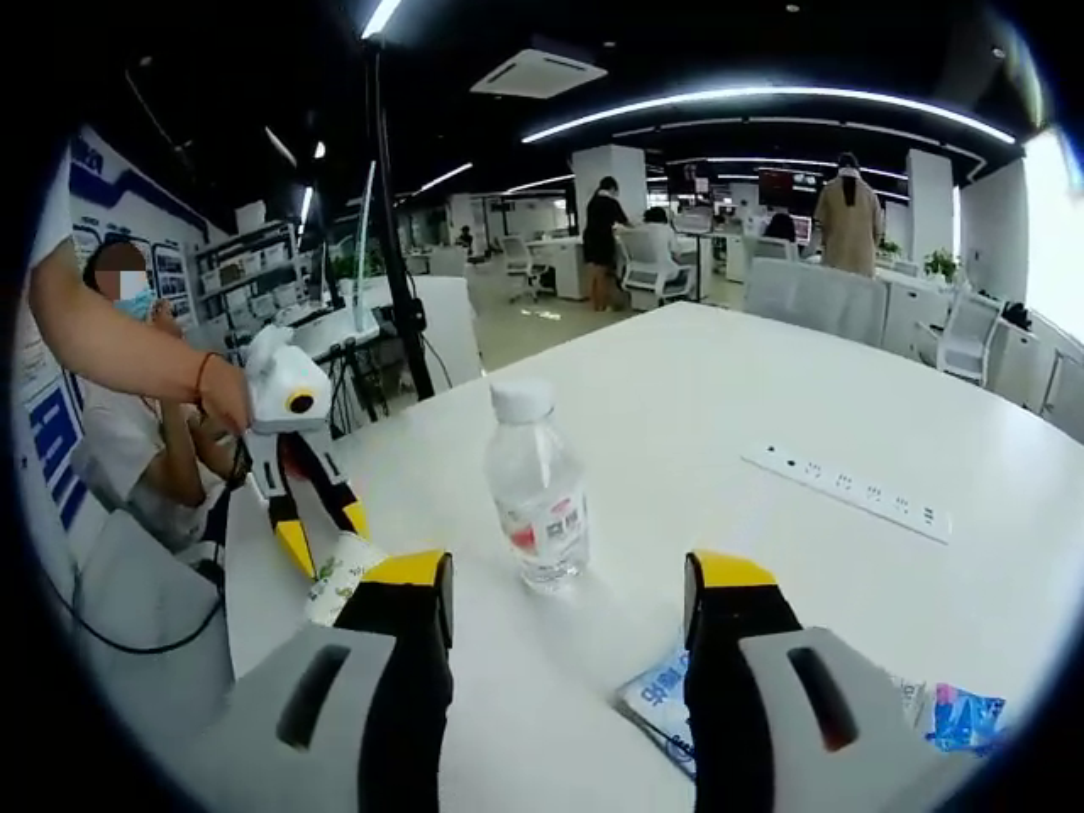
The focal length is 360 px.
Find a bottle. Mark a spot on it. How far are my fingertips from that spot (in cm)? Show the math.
Where the fingertips would meet: pixel (591, 539), depth ~ 12.8 cm
Bottle: pixel (532, 466), depth ~ 19.6 cm
Forward = object depth - fingertip depth = 19.6 - 12.8 = 6.8 cm
Right of the fingertips ~ -2.7 cm
Down from the fingertips ~ -1.5 cm
Straight-line distance = sqrt(forward**2 + right**2 + down**2) = sqrt(6.8**2 + (-2.7)**2 + (-1.5)**2) = 7.5 cm
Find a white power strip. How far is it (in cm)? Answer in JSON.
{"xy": [834, 481], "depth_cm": 30.7}
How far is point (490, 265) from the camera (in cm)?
492.1
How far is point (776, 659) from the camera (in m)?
0.043
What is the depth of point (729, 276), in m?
4.658
